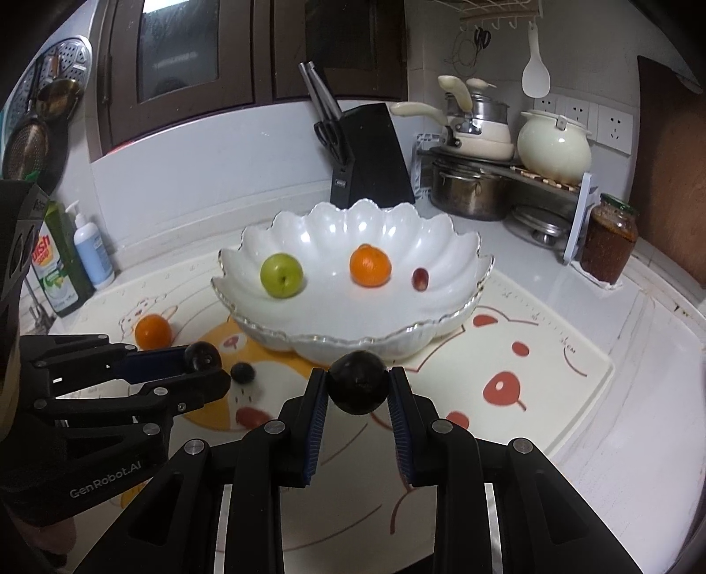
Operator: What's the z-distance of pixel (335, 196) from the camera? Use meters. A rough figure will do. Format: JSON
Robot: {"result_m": 0.53}
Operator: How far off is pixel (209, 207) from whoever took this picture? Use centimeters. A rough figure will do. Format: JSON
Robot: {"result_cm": 47}
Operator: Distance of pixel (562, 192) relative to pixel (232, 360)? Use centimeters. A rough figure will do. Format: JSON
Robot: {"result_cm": 52}
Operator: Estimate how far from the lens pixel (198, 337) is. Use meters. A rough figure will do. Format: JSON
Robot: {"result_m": 0.27}
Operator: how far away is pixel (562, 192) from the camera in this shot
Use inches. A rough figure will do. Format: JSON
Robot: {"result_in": 13}
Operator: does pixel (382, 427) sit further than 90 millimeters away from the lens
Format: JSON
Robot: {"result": true}
